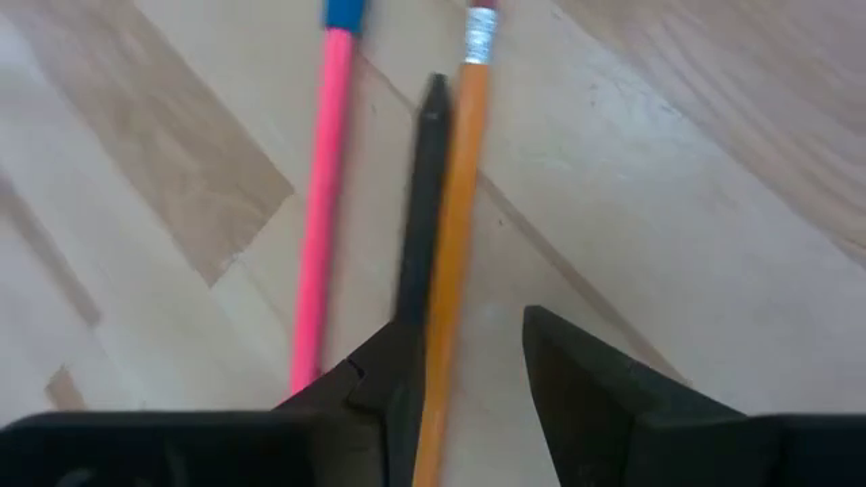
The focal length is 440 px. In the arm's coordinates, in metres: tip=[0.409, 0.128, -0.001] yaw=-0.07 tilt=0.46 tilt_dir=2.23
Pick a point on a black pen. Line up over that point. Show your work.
Black pen: pixel (429, 191)
Where the gripper would land: (484, 313)
Error right in the picture ≈ -0.015 m
Error up in the picture ≈ 0.033 m
Picture right, in the arm's axes = (cos(yaw), sin(yaw)) = (cos(-0.07), sin(-0.07)) = (0.998, -0.070)
Picture up, in the arm's axes = (-sin(yaw), cos(yaw)) = (0.070, 0.998)
Move = error right * picture right + error up * picture up = -0.015 * (0.998, -0.070) + 0.033 * (0.070, 0.998) = (-0.013, 0.034) m
Goal = tip + move = (0.409, 0.128) + (-0.013, 0.034) = (0.396, 0.162) m
Length of the move = sqrt((-0.013)^2 + 0.034^2) = 0.036 m
Lined up to begin with (within 0.02 m)? 0.036 >= 0.02, so no
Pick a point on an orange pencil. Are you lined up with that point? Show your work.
Orange pencil: pixel (459, 230)
Where the gripper would land: (484, 313)
Error right in the picture ≈ -0.007 m
Error up in the picture ≈ 0.023 m
Picture right, in the arm's axes = (cos(yaw), sin(yaw)) = (cos(-0.07), sin(-0.07)) = (0.998, -0.070)
Picture up, in the arm's axes = (-sin(yaw), cos(yaw)) = (0.070, 0.998)
Move = error right * picture right + error up * picture up = -0.007 * (0.998, -0.070) + 0.023 * (0.070, 0.998) = (-0.005, 0.023) m
Goal = tip + move = (0.409, 0.128) + (-0.005, 0.023) = (0.404, 0.151) m
Length of the move = sqrt((-0.005)^2 + 0.023^2) = 0.024 m
Lined up (within 0.02 m)? 0.024 >= 0.02, so no
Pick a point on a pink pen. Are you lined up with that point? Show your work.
Pink pen: pixel (322, 203)
Where the gripper would land: (484, 313)
Error right in the picture ≈ -0.048 m
Error up in the picture ≈ 0.031 m
Picture right, in the arm's axes = (cos(yaw), sin(yaw)) = (cos(-0.07), sin(-0.07)) = (0.998, -0.070)
Picture up, in the arm's axes = (-sin(yaw), cos(yaw)) = (0.070, 0.998)
Move = error right * picture right + error up * picture up = -0.048 * (0.998, -0.070) + 0.031 * (0.070, 0.998) = (-0.046, 0.034) m
Goal = tip + move = (0.409, 0.128) + (-0.046, 0.034) = (0.363, 0.162) m
Length of the move = sqrt((-0.046)^2 + 0.034^2) = 0.057 m
Lined up (within 0.02 m)? 0.057 >= 0.02, so no
